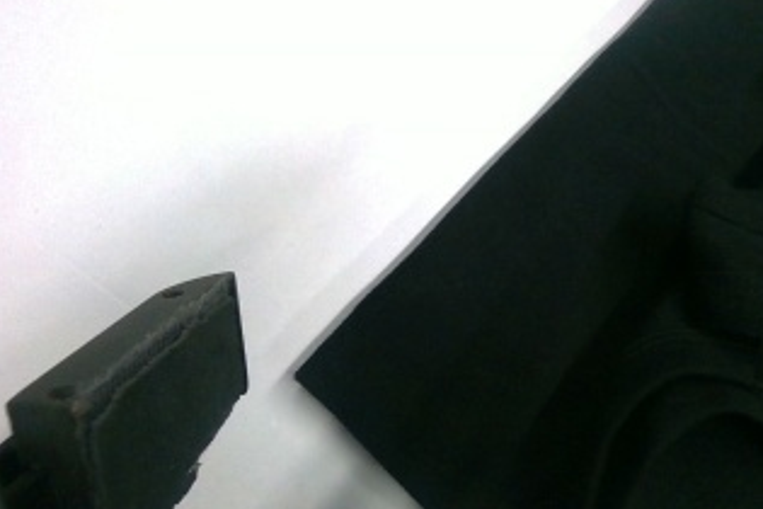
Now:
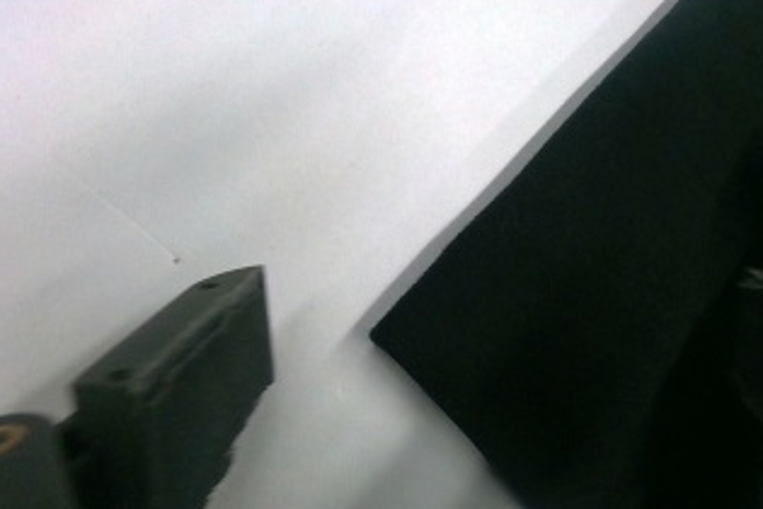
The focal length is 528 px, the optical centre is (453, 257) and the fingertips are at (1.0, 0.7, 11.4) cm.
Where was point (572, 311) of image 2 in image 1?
[463, 351]
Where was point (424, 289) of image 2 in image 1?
[341, 339]
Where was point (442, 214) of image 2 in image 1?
[360, 278]
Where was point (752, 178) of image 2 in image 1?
[630, 232]
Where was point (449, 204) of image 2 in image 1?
[367, 270]
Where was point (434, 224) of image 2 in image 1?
[354, 286]
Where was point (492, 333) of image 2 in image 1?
[396, 372]
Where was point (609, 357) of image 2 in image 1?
[495, 388]
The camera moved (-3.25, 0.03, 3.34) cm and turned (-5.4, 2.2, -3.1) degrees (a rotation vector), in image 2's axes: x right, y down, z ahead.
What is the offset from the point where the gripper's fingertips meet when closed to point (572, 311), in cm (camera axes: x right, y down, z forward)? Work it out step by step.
Match in image 1: (463, 351)
Lens distortion: small
Corrected for the turn = (463, 351) rotated by (5.4, -2.2, 3.1) degrees = (439, 300)
Disparity in x = 439 - 572 = -133 px
Pixels from centre = 439 - 453 = -14 px
Depth = (focal length * move right - pixels from centre * move ahead) / disparity = (528 * (-3.25) - (-14) * 3.34) / (-133) = (-1716 - (-46.76)) / (-133) = -1669.24 / (-133) = 12.6 cm
Right of the camera = (x - centre x) * depth / focal length = (572 - 453) * 12.6 / 528 = 2.8 cm
Down from the camera = (y - centre y) * depth / focal length = (311 - 257) * 12.6 / 528 = 1.3 cm
Offset = (right, down, depth) - fingertips = (2.8, 1.3, 12.6) - (1.0, 0.7, 11.4) = (1.8, 0.6, 1.2) cm
If I closed now, would that point be between the fingertips? maybe
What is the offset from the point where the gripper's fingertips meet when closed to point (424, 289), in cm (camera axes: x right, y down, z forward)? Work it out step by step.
Match in image 1: (341, 339)
Lens distortion: small
Corrected for the turn = (341, 339) rotated by (5.4, -2.2, 3.1) degrees = (318, 282)
Disparity in x = 318 - 424 = -106 px
Pixels from centre = 318 - 453 = -135 px
Depth = (focal length * move right - pixels from centre * move ahead) / disparity = (528 * (-3.25) - (-135) * 3.34) / (-106) = (-1716 - (-450.9)) / (-106) = -1265.1 / (-106) = 11.9 cm
Right of the camera = (x - centre x) * depth / focal length = (424 - 453) * 11.9 / 528 = -0.7 cm
Down from the camera = (y - centre y) * depth / focal length = (289 - 257) * 11.9 / 528 = 0.7 cm
Offset = (right, down, depth) - fingertips = (-0.7, 0.7, 11.9) - (1.0, 0.7, 11.4) = (-1.7, 0.0, 0.5) cm
If I closed now, would that point be between the fingertips? maybe
